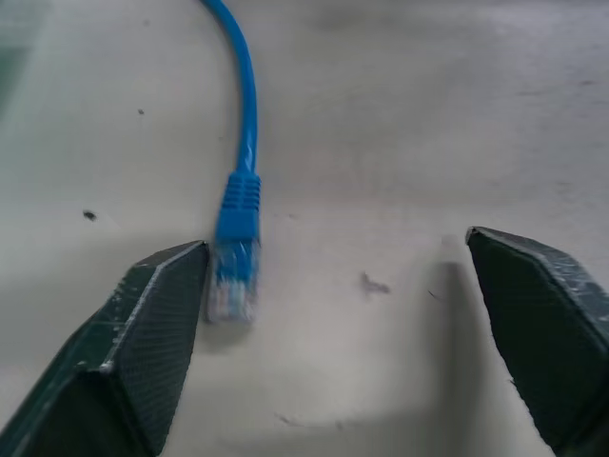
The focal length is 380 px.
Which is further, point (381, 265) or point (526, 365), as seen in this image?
point (381, 265)

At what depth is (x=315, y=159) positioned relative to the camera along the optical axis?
0.12 m

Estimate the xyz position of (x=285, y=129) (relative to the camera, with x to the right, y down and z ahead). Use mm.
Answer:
(-6, -32, 121)

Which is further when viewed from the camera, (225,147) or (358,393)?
(225,147)

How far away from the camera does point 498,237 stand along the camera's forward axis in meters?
0.09

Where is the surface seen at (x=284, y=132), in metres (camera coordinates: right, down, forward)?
(-0.007, -0.031, 0.120)

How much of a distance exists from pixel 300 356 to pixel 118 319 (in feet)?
0.15

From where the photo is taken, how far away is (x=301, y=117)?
123 mm

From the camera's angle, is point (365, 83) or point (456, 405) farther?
point (365, 83)

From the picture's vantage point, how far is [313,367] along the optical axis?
93 mm

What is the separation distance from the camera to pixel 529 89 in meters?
0.13

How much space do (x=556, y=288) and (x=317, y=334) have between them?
54mm

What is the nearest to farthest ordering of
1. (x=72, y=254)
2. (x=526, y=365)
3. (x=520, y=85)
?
1. (x=526, y=365)
2. (x=72, y=254)
3. (x=520, y=85)

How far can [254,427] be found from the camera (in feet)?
0.28

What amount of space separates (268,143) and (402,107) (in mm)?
47

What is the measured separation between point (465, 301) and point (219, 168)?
0.08 m

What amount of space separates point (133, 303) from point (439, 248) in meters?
0.08

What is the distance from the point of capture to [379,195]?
0.11 metres

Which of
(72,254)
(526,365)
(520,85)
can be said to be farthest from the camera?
(520,85)

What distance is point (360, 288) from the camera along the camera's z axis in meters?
0.10

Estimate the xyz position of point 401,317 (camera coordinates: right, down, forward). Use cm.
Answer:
(2.5, 2.3, 9.9)

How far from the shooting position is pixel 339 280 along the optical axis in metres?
0.10

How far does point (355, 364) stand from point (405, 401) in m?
0.01
